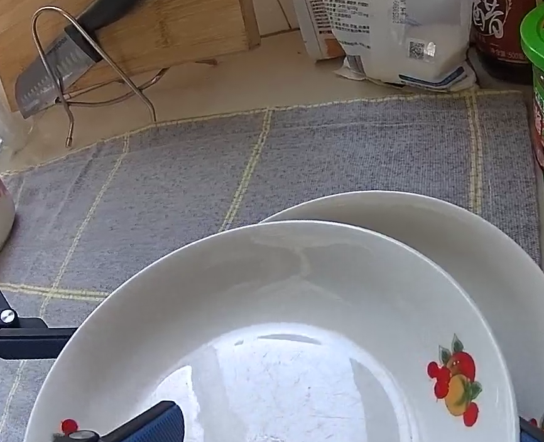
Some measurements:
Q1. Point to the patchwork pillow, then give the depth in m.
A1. No patchwork pillow in view, so I can't say.

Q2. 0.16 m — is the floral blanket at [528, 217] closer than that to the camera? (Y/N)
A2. I can't tell, because I don't see any floral blanket.

